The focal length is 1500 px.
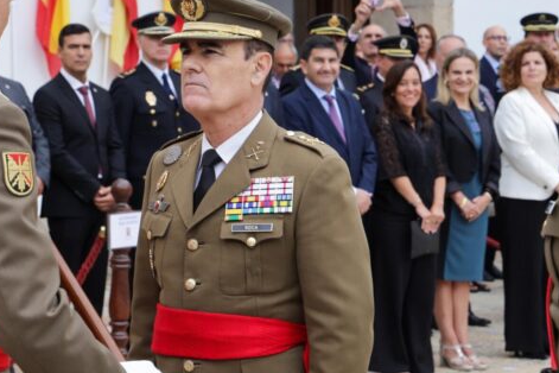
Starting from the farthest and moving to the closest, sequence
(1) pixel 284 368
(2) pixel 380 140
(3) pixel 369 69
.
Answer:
(3) pixel 369 69 → (2) pixel 380 140 → (1) pixel 284 368

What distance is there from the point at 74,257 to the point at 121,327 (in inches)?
53.7

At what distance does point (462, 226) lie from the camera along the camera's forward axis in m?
8.77

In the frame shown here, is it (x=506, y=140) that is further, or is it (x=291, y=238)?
(x=506, y=140)

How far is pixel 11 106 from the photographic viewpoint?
2.96 m

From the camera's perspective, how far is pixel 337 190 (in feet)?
12.2

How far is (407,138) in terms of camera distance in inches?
328

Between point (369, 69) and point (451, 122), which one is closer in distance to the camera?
point (451, 122)

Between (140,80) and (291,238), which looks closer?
(291,238)

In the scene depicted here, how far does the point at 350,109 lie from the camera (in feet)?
27.5

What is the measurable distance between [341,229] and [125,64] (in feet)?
23.8

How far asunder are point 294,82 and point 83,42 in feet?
5.46

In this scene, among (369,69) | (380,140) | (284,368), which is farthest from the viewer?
(369,69)

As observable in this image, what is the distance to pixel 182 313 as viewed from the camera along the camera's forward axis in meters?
3.70

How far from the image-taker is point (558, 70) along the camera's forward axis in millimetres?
9385

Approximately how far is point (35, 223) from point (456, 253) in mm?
5994

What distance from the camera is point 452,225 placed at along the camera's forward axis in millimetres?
8769

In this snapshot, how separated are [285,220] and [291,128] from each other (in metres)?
4.70

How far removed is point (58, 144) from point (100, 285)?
834 millimetres

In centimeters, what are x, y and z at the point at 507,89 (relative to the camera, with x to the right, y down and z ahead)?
(141, -60, 929)

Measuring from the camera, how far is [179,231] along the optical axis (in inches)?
149

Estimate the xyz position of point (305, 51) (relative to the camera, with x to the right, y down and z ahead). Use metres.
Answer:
(0.15, -0.76, 8.50)

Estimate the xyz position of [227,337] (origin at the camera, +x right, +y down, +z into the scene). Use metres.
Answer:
(-0.13, 0.37, 3.64)
